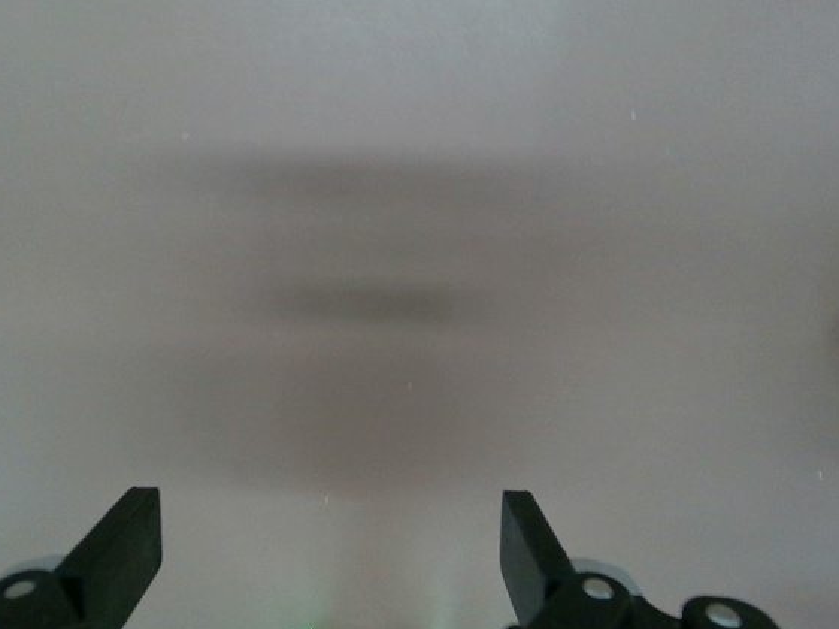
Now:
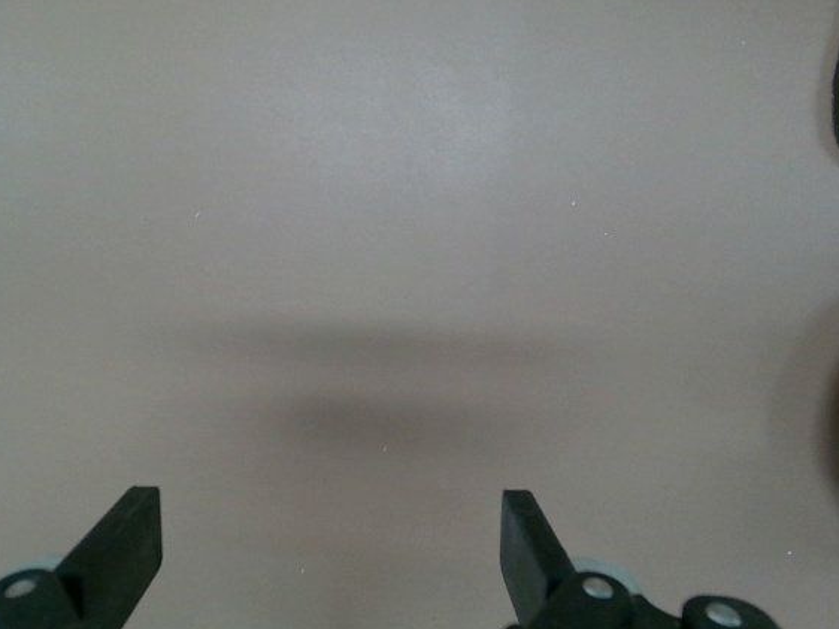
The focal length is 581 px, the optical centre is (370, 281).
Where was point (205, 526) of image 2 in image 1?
[225, 465]
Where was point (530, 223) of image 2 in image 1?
[582, 139]
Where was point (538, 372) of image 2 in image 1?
[580, 307]
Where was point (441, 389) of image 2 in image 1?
[472, 326]
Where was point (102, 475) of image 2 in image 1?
[111, 420]
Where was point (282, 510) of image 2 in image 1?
[304, 448]
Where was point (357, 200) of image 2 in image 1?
[376, 116]
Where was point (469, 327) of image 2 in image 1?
[506, 260]
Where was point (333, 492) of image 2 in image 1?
[357, 430]
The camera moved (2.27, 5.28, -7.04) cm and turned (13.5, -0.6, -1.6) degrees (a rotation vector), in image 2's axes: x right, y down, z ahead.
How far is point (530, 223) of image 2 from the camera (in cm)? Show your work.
In image 1: (582, 139)
Lens distortion: small
Corrected for the turn = (582, 139) rotated by (-13.5, 0.6, 1.6) degrees = (585, 284)
Disparity in y = 284 - 223 = 61 px
Pixels from centre = 284 - 281 = 3 px
Depth = (focal length * move down - pixels from centre * move ahead) / disparity = (581 * 5.28 - 3 * (-7.04)) / 61 = (3067.68 - (-21.12)) / 61 = 3088.8 / 61 = 50.6 cm
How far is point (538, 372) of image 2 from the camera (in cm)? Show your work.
In image 1: (580, 307)
Lens distortion: small
Corrected for the turn = (580, 307) rotated by (-13.5, 0.6, 1.6) degrees = (593, 455)
Disparity in y = 455 - 372 = 83 px
Pixels from centre = 455 - 281 = 174 px
Depth = (focal length * move down - pixels from centre * move ahead) / disparity = (581 * 5.28 - 174 * (-7.04)) / 83 = (3067.68 - (-1224.96)) / 83 = 4292.64 / 83 = 51.7 cm
